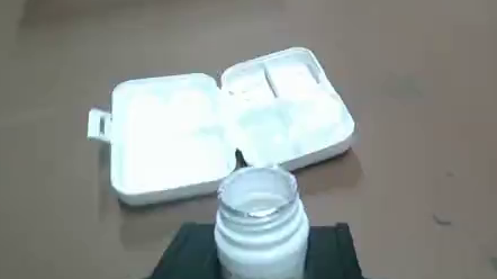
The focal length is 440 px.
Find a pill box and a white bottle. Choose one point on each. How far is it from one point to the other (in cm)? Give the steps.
Pill box: at (224, 118), depth ≈ 30.4 cm
White bottle: at (258, 231), depth ≈ 12.4 cm
Difference in the image plane ≈ 4.7 cm
Depth difference = 30.4 − 12.4 = 18.0 cm
Distance = √(difference in the image plane² + depth difference²) = √(4.7² + 18.0²) = 18.6 cm
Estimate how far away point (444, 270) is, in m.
0.231
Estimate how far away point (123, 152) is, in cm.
27.4
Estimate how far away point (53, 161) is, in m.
0.300
